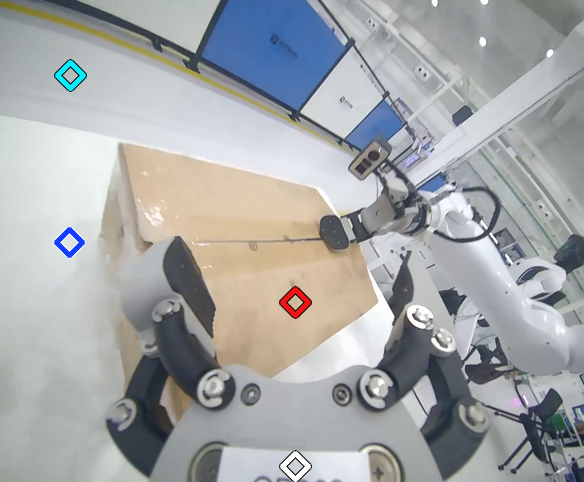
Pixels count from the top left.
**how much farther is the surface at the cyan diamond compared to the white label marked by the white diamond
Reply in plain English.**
1000 mm, approximately.

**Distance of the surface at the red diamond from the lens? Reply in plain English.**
235 mm or so.

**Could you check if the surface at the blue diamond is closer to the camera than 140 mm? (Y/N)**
N

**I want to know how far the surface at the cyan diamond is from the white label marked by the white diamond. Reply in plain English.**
About 1846 mm apart.

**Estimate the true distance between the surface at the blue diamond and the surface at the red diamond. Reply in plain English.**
Roughly 290 mm.

